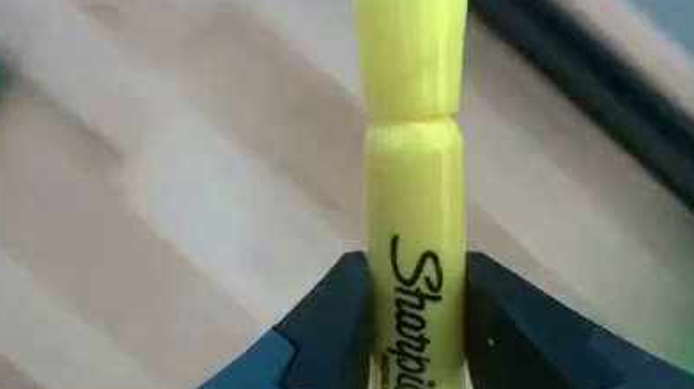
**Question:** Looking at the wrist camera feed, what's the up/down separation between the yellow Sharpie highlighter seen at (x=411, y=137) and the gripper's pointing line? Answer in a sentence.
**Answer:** Shift 31mm up to line up.

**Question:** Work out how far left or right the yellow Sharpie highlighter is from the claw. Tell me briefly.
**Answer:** Probably 4mm to the left.

